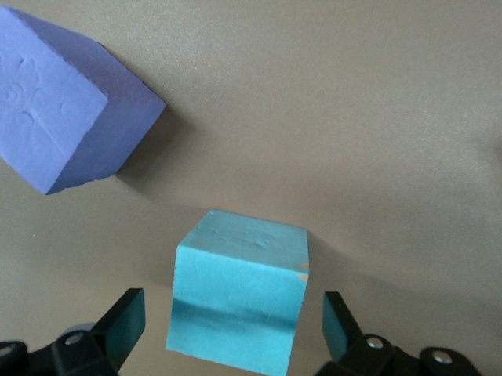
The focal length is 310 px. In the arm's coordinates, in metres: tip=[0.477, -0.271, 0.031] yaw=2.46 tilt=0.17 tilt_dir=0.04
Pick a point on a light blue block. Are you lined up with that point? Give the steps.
Light blue block: pixel (239, 305)
Going straight down, the gripper lands at: (234, 306)
Error right in the image ≈ 0.007 m
Error up in the image ≈ 0.015 m
Image right, in the arm's axes = (cos(yaw), sin(yaw)) = (cos(2.46), sin(2.46)) = (-0.777, 0.630)
Image up, in the arm's axes = (-sin(yaw), cos(yaw)) = (-0.630, -0.777)
Move = error right × image right + error up × image up = 0.007 × (-0.777, 0.630) + 0.015 × (-0.630, -0.777) = (-0.015, -0.007) m
Target = tip + move = (0.477, -0.271) + (-0.015, -0.007) = (0.462, -0.278) m
Length of the move = √((-0.015)² + (-0.007)²) = 0.017 m
Lined up (within 0.02 m)? 0.017 < 0.02, so yes
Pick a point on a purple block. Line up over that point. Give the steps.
Purple block: pixel (55, 118)
Going straight down, the gripper lands at: (234, 306)
Error right in the image ≈ -0.071 m
Error up in the image ≈ 0.101 m
Image right, in the arm's axes = (cos(yaw), sin(yaw)) = (cos(2.46), sin(2.46)) = (-0.777, 0.630)
Image up, in the arm's axes = (-sin(yaw), cos(yaw)) = (-0.630, -0.777)
Move = error right × image right + error up × image up = -0.071 × (-0.777, 0.630) + 0.101 × (-0.630, -0.777) = (-0.008, -0.123) m
Target = tip + move = (0.477, -0.271) + (-0.008, -0.123) = (0.469, -0.394) m
Length of the move = √((-0.008)² + (-0.123)²) = 0.123 m
Lined up already (within 0.02 m)? 0.123 ≥ 0.02, so no
